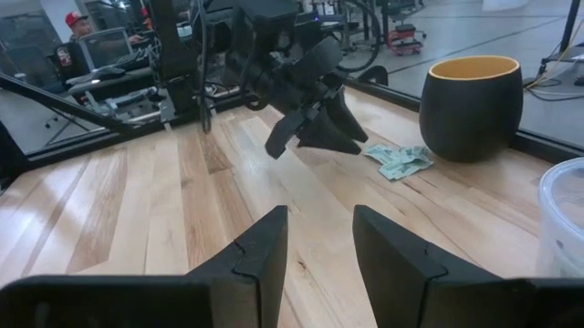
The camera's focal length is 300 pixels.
[request] With depth held fixed, what translation aligns the gripper with the dark cup seen at column 471, row 108? Use meters. Roughly is fine.
[reply] 0.17 m right / 0.00 m up
[request] distance from camera to the dark cup seen at column 471, row 108? Use meters. Roughly is fine.
[reply] around 0.30 m
